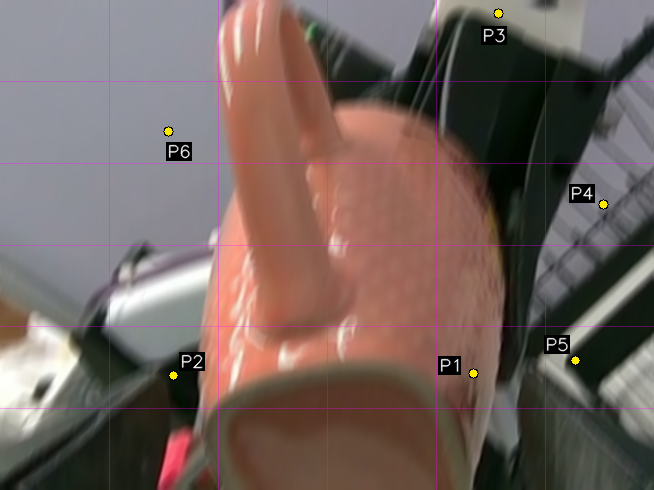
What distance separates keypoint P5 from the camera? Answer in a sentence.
From the viewpoint of this photo, keypoint P5 is 67.2 cm away.

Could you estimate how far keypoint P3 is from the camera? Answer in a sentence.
Keypoint P3 lies at roughly 26.4 cm from the camera.

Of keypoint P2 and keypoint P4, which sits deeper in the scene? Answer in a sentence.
Between keypoint P2 and keypoint P4, the one lying at greater depth is keypoint P4.

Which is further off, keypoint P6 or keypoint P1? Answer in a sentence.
Seen from the camera, of keypoint P6 and keypoint P1 the further one is keypoint P6.

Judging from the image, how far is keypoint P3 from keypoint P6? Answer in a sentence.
The actual distance between keypoint P3 and keypoint P6 is close to 55.8 cm.

